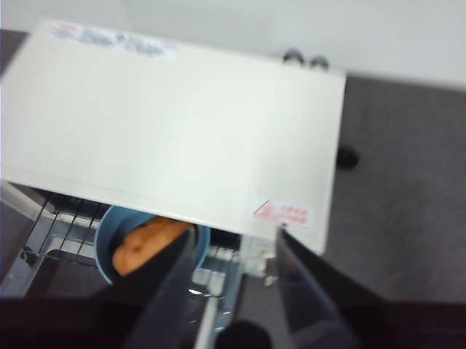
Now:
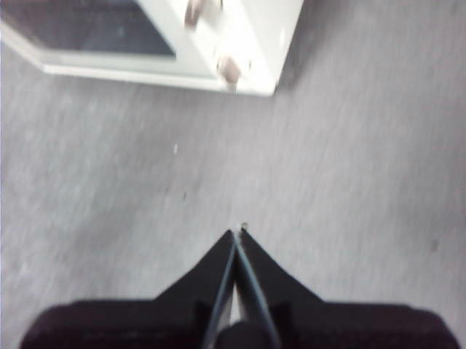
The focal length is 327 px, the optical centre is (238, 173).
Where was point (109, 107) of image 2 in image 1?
hidden
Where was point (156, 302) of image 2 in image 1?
on the gripper
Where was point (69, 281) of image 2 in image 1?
out of view
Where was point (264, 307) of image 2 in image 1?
on the gripper
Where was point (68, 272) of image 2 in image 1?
out of view
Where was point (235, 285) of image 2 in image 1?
on the gripper
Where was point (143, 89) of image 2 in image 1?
hidden
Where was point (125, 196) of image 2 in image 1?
out of view
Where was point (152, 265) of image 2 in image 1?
out of view
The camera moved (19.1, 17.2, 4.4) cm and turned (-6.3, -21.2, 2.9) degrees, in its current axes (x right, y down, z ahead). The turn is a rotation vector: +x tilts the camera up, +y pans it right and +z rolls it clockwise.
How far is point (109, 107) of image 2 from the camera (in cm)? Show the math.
In image 1: hidden, so can't triangulate
Estimated depth ≈ 45.7 cm
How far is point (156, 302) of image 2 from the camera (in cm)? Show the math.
In image 1: it moves with the camera, so can't triangulate
Estimated depth ≈ 5.7 cm
